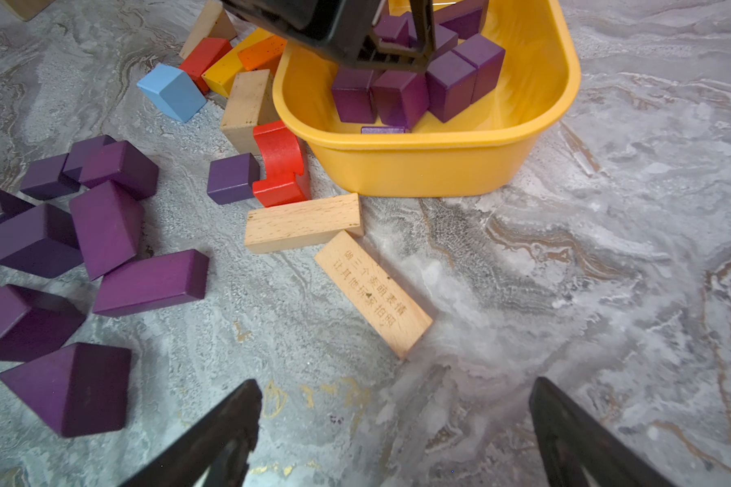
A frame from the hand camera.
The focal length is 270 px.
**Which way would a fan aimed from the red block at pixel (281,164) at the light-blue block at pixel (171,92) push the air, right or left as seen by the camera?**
left

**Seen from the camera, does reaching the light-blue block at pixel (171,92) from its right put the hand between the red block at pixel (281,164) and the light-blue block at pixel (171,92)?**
yes

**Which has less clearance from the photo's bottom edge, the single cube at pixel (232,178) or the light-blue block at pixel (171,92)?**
the single cube

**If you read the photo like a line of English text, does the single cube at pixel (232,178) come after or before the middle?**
before

